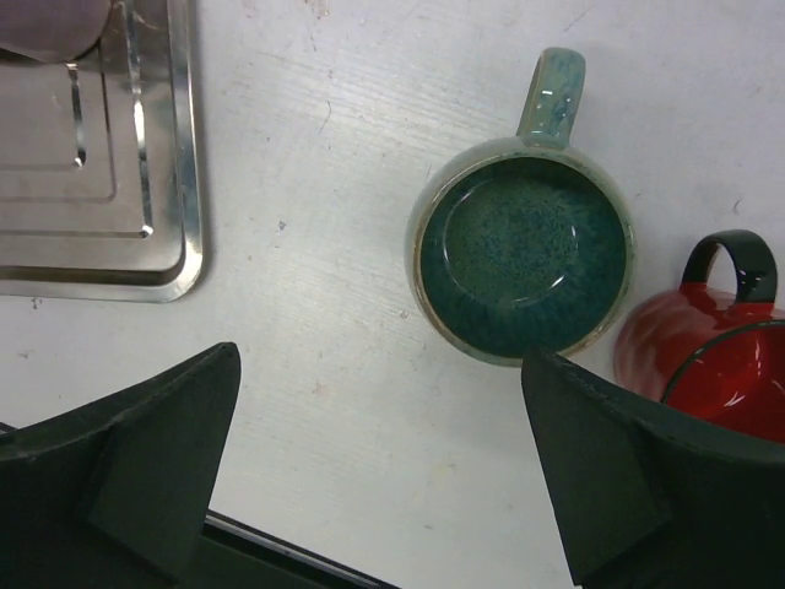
### Is the red mug seen at [700, 350] right or left of the gripper's fingertips from this viewpoint?
(A) left (B) right
(B) right

### Relative to the green mug seen at [520, 259], is the gripper on the right or the left in this photo?
(A) right (B) left
(B) left

### Does a forward translation of 6 cm carry the gripper's fingertips past the point level with the red mug seen at [700, 350]?
(A) Yes (B) No
(A) Yes

